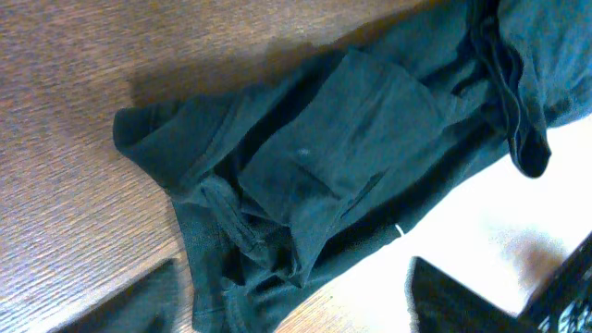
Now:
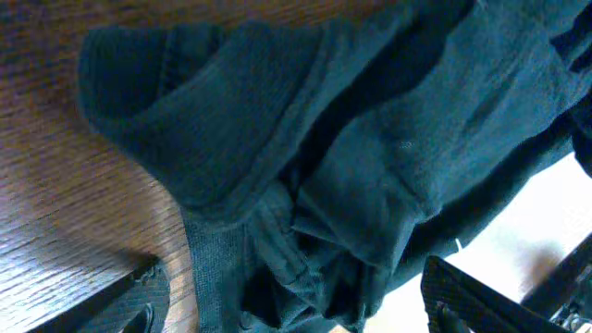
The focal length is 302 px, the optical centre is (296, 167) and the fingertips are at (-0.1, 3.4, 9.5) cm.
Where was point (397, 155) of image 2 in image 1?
[300, 159]
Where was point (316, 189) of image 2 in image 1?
[246, 183]
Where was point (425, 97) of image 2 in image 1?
[308, 121]
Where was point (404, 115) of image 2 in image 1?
[296, 134]
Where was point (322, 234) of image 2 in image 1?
[261, 214]
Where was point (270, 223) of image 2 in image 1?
[226, 208]
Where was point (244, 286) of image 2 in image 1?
[223, 260]
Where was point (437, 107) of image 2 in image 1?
[318, 127]
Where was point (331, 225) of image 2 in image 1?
[263, 206]
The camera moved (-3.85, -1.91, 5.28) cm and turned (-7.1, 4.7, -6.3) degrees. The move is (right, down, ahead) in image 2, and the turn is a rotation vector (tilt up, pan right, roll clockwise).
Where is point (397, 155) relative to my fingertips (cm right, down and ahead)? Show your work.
Match in image 1: (300, 159)
Lens distortion: small
With the camera's turn undone = (300, 159) rotated by (7.1, -4.7, 6.3) degrees = (278, 120)
Disparity in x = 278 - 397 = -119 px
Pixels from centre = 278 - 296 = -18 px
Depth = (focal length · move right - pixels from centre · move ahead) / disparity = (302 · (-3.85) - (-18) · 5.28) / (-119) = (-1162.7 - (-95.04)) / (-119) = -1067.66 / (-119) = 9.0 cm
Right of the camera = (x - centre x) · depth / focal length = (397 - 296) · 9.0 / 302 = 3.0 cm
Down from the camera = (y - centre y) · depth / focal length = (155 - 167) · 9.0 / 302 = -0.4 cm
From the fingertips = (right, down, depth) - fingertips = (3.0, -0.4, 9.0) - (-0.1, 3.4, 9.5) = (3.1, -3.8, -0.5) cm
Would the fingertips close on that exact spot? no
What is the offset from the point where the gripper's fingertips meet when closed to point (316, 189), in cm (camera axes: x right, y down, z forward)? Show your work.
Match in image 1: (246, 183)
Lens distortion: small
With the camera's turn undone = (246, 183) rotated by (7.1, -4.7, 6.3) degrees = (221, 138)
Disparity in x = 221 - 316 = -95 px
Pixels from centre = 221 - 296 = -75 px
Depth = (focal length · move right - pixels from centre · move ahead) / disparity = (302 · (-3.85) - (-75) · 5.28) / (-95) = (-1162.7 - (-396)) / (-95) = -766.7 / (-95) = 8.1 cm
Right of the camera = (x - centre x) · depth / focal length = (316 - 296) · 8.1 / 302 = 0.5 cm
Down from the camera = (y - centre y) · depth / focal length = (189 - 167) · 8.1 / 302 = 0.6 cm
From the fingertips = (right, down, depth) - fingertips = (0.5, 0.6, 8.1) - (-0.1, 3.4, 9.5) = (0.6, -2.8, -1.4) cm
Would the fingertips close on that exact spot? no
